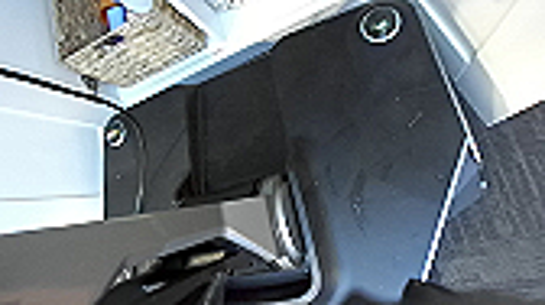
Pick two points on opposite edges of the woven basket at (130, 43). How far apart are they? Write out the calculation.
True span ≈ 37.3 cm
Edges: (60, 43), (202, 43)
Span in the image = 202 − 60 = 142 px
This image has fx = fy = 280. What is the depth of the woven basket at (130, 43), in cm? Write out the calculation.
Distance from the camera = focal length × true span / span in the image = 280 × 37.3 / 142 = 73.5 cm
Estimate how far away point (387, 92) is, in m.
0.403
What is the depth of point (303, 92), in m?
0.455
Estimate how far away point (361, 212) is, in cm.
38.4
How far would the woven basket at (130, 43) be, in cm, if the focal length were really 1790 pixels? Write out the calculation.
Distance from the camera = focal length × true span / span in the image = 1790 × 37.3 / 142 = 470.2 cm
